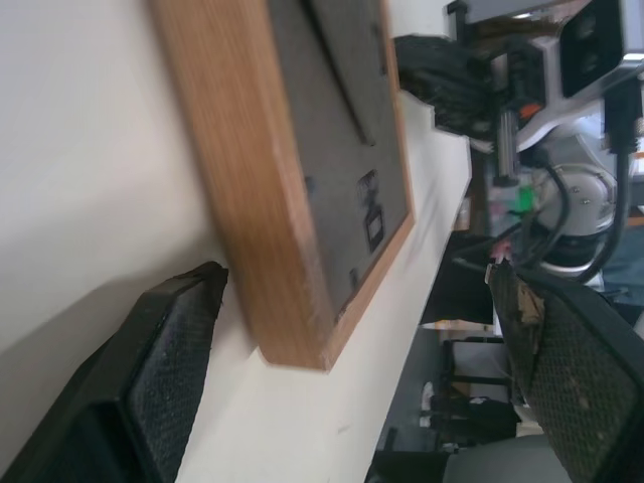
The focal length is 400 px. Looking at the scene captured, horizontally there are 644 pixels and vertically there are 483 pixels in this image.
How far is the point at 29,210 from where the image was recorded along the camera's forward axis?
67 millimetres

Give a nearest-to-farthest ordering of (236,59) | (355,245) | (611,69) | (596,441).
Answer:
(596,441)
(236,59)
(355,245)
(611,69)

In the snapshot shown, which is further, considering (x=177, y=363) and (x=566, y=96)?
(x=566, y=96)

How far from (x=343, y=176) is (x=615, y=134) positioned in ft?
0.584

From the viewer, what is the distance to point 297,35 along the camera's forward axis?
0.099m

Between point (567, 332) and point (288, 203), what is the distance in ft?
0.203

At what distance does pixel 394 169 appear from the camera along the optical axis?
0.592ft

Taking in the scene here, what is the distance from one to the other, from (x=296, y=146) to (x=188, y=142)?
0.027 m

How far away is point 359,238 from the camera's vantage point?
0.450 ft

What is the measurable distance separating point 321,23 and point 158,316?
0.290 feet

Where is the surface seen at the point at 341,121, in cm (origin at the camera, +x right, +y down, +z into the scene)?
(0.6, -3.8, 12.5)

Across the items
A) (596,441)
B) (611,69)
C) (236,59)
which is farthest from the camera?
(611,69)

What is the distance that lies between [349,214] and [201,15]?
6.9 centimetres

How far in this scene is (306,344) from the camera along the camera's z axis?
4.17 inches

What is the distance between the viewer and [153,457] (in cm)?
6.2

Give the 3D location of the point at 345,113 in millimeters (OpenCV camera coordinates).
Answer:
(8, -42, 129)

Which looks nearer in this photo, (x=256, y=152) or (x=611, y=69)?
(x=256, y=152)

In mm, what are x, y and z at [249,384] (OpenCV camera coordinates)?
(-22, 42, 117)

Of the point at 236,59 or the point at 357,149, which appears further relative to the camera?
the point at 357,149

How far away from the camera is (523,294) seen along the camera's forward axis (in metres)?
0.084

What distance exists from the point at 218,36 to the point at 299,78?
0.023 meters

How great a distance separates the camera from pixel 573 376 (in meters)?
0.068

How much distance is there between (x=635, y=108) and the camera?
0.643 feet
